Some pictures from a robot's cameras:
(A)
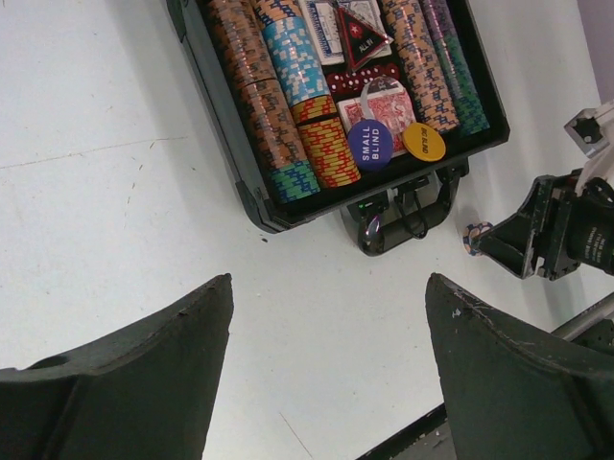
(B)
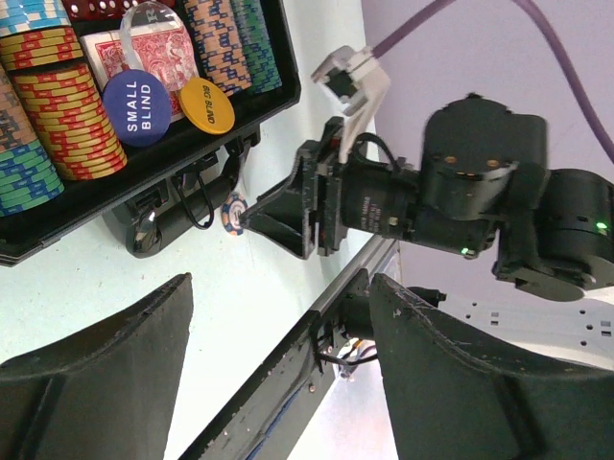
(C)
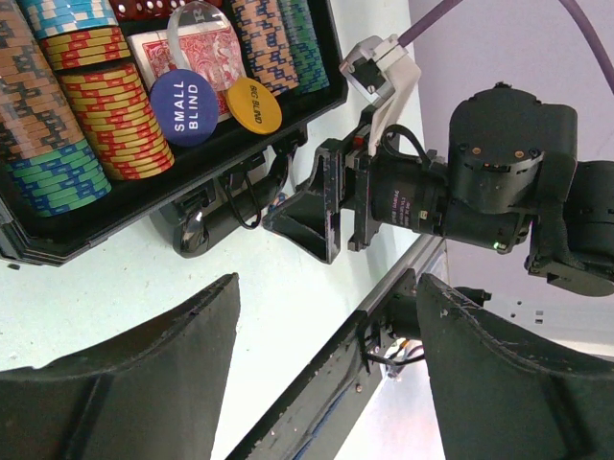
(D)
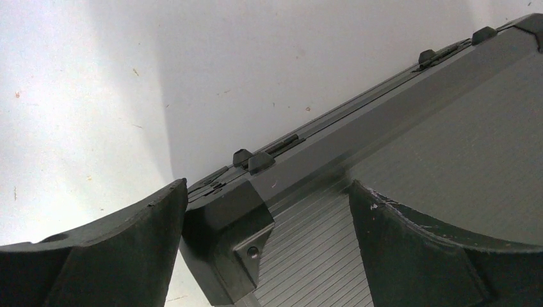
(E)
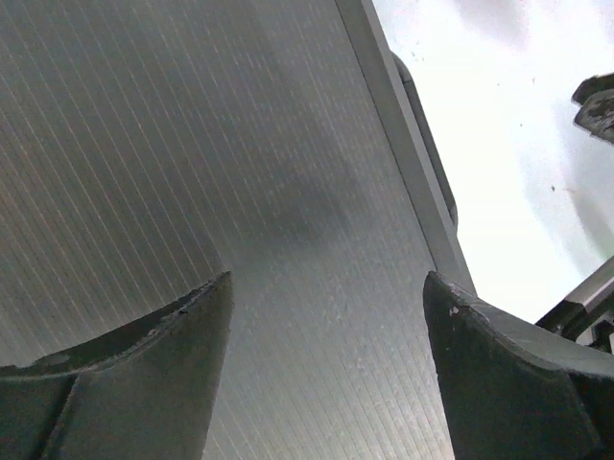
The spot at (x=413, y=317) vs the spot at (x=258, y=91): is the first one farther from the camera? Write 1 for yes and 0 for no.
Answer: 1
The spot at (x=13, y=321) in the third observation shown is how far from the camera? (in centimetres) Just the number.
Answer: 22.2
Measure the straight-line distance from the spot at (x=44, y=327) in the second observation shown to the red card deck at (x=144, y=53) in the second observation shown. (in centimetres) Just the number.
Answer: 18.3
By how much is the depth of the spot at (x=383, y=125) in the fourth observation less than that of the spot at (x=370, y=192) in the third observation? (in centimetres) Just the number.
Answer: 14.4
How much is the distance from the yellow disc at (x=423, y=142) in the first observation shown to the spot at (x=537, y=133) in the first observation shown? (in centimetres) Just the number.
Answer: 27.9
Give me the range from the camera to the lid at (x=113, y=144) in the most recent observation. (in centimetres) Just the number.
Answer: 13.9
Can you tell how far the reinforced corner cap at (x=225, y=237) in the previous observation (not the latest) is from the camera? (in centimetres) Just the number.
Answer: 12.7
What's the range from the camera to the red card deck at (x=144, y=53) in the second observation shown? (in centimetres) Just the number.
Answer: 26.3
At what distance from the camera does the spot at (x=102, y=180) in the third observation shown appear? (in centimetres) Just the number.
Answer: 21.3
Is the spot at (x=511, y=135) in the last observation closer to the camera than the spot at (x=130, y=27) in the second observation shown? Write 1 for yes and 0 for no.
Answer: 0
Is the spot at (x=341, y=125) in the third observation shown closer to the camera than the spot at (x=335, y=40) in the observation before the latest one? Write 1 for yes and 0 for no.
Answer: 0
